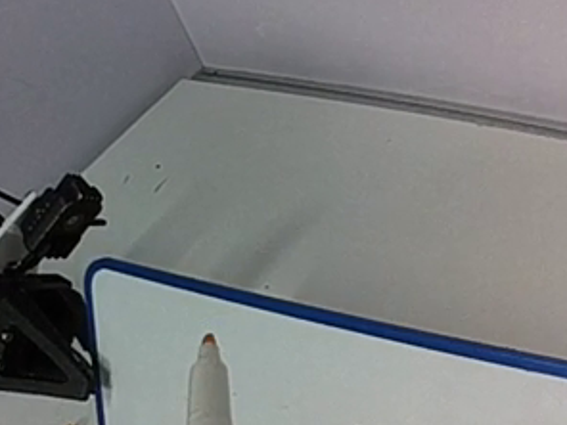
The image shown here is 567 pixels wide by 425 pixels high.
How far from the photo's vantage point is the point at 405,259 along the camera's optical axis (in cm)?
55.7

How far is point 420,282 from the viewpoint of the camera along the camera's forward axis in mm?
535

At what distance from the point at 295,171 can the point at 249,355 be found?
401mm

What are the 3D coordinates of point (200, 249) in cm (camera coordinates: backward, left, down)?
(-65.9, 8.3, 3.8)

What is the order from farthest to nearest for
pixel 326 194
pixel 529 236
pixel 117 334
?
1. pixel 326 194
2. pixel 529 236
3. pixel 117 334

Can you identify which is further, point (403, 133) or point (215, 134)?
point (215, 134)

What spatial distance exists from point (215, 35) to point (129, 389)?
0.646 metres

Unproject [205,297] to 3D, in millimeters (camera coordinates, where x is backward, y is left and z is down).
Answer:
(-322, 38, 42)

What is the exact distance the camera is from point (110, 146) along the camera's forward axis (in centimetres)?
87.7

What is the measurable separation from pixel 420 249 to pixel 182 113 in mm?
433

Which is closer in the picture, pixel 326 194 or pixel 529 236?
pixel 529 236

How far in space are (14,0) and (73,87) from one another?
0.146 m

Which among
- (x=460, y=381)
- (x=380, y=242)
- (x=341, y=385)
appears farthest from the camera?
(x=380, y=242)

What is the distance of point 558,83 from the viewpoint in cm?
59.4

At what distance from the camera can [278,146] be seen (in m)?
0.740

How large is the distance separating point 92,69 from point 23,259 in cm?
51.1

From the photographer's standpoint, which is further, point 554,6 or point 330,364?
point 554,6

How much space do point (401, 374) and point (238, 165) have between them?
1.641 ft

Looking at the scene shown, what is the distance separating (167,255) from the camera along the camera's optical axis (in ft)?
2.201

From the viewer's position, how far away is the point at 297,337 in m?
0.293

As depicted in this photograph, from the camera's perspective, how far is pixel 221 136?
799 mm

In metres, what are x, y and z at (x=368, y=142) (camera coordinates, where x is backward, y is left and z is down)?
(-0.689, -0.090, -0.073)

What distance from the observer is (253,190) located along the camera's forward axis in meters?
0.698
